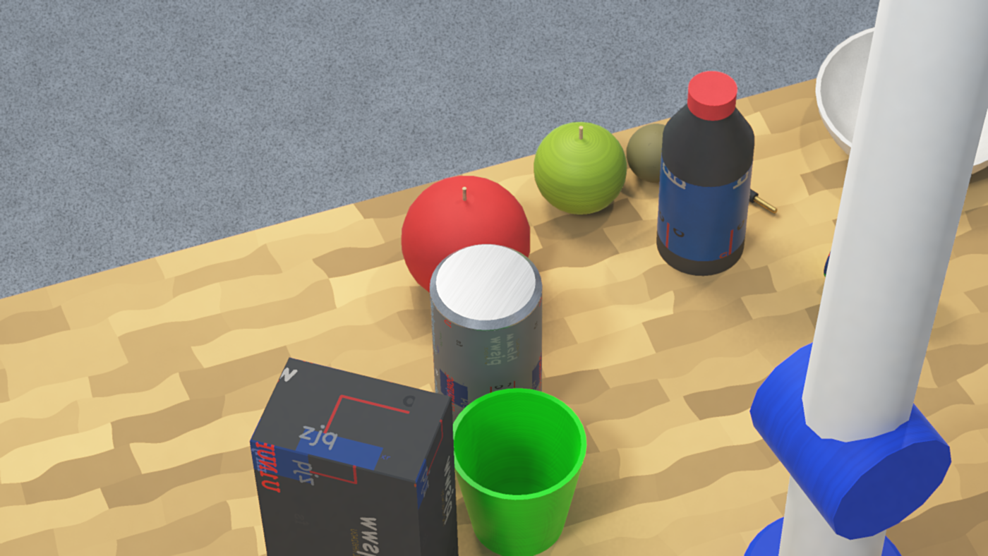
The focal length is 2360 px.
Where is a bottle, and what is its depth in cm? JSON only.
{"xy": [705, 179], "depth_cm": 147.5}
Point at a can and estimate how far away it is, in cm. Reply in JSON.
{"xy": [485, 324], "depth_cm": 136.5}
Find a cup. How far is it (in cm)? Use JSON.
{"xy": [518, 462], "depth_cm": 142.5}
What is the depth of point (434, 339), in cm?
140.8
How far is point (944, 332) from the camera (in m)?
1.512
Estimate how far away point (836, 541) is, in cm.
127.5
